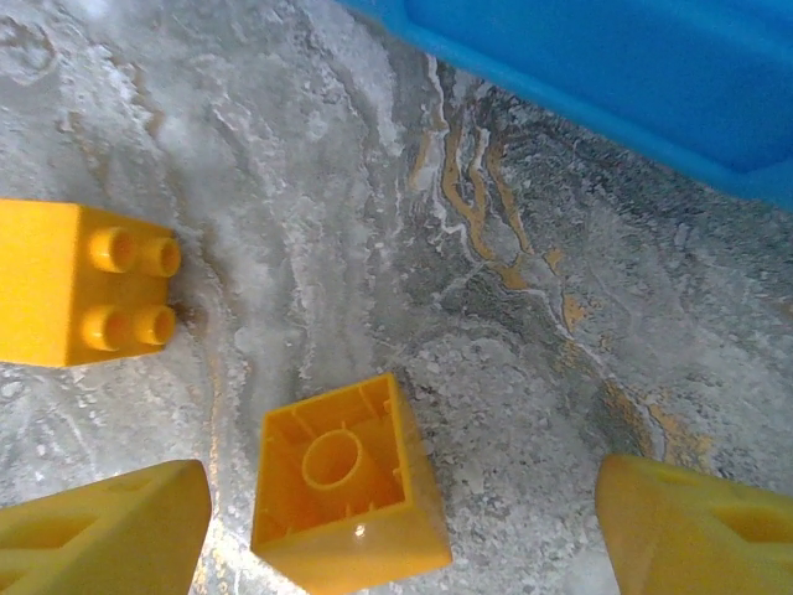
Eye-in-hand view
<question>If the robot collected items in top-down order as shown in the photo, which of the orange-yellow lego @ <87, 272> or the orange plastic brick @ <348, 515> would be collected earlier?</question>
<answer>The orange-yellow lego</answer>
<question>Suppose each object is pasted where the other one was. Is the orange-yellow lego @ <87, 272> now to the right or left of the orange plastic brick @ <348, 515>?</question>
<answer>Right</answer>
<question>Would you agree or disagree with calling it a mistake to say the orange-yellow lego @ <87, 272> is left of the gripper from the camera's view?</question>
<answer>Disagree</answer>
